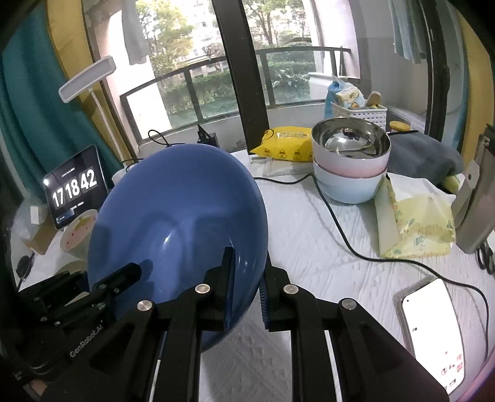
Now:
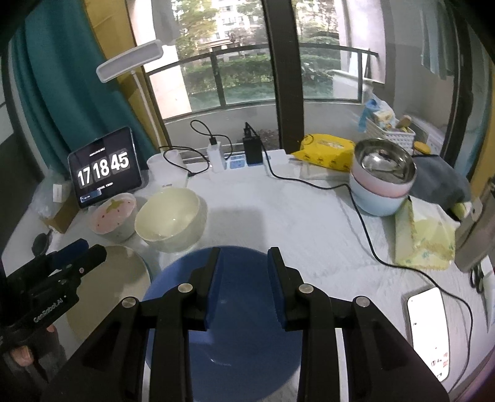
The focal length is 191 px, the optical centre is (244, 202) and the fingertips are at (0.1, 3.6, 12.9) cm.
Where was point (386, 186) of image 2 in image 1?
[355, 164]
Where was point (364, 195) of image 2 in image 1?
[331, 181]
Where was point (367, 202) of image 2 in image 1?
[336, 188]
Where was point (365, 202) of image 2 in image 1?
[333, 189]
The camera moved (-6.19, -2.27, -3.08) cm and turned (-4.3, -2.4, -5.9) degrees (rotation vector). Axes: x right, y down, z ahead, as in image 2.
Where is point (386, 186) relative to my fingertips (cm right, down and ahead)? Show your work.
Same point in image 1: (355, 164)
Lens distortion: noticeable, but triangulation still works here
Without the rotation = (355, 164) rotated by (4.3, 2.4, 5.9) degrees = (372, 160)
Disparity in y = 160 - 186 = -26 px
Pixels from centre = 160 - 202 = -42 px
Depth = (focal length × move down - pixels from centre × move ahead) / disparity = (191 × (-2.27) - (-42) × (-3.08)) / (-26) = (-433.57 - 129.36) / (-26) = -562.93 / (-26) = 21.7 cm
Right of the camera ≈ 20.3 cm
Down from the camera ≈ -2.3 cm
From the fingertips = (right, down, depth) - fingertips = (20.3, -2.3, 21.7) - (0.1, 3.6, 12.9) = (20.2, -5.9, 8.8) cm
Would the fingertips close on that exact spot? no
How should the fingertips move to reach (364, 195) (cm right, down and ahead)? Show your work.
Same point in image 1: (331, 181)
Lens distortion: too large to triangulate
Depth ≈ 26.0 cm
Right of the camera ≈ 19.0 cm
Down from the camera ≈ -1.1 cm
From the fingertips = (right, down, depth) - fingertips = (19.0, -1.1, 26.0) - (0.1, 3.6, 12.9) = (18.9, -4.7, 13.1) cm
Would the fingertips close on that exact spot? no
